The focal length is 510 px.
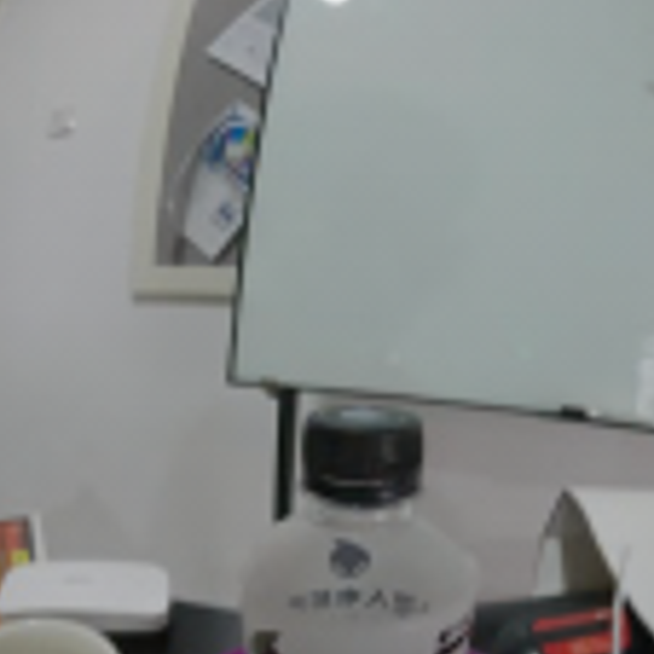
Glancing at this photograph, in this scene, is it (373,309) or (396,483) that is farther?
(373,309)

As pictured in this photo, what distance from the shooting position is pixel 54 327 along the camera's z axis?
1.109 meters

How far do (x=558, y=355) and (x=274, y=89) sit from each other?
1.612 feet

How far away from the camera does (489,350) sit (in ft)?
1.881

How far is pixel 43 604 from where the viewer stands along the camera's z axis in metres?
0.253

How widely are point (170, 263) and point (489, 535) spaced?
91.0 cm

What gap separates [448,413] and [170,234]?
694 millimetres

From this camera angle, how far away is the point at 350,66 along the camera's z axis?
0.609 metres

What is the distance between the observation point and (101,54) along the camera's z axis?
1.052 metres

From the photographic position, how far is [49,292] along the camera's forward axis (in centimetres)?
110.5

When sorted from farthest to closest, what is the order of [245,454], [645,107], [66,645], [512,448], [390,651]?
[245,454], [512,448], [645,107], [66,645], [390,651]

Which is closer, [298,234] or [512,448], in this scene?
[298,234]

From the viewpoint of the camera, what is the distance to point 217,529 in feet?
3.586

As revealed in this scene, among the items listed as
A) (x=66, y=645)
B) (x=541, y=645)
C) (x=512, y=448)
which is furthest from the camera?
(x=512, y=448)

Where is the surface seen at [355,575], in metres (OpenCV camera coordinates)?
(0.005, 0.047, 0.089)

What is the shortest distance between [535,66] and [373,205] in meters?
0.318

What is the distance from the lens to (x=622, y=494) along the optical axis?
334 mm

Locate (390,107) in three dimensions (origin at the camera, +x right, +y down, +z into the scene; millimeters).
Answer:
(75, -286, 601)

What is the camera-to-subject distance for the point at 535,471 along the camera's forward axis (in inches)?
38.79

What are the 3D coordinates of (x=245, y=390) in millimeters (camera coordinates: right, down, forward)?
(-172, 131, 1063)

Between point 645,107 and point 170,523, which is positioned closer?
point 645,107

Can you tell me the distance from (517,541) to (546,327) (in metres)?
0.658

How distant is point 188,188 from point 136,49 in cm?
45.0
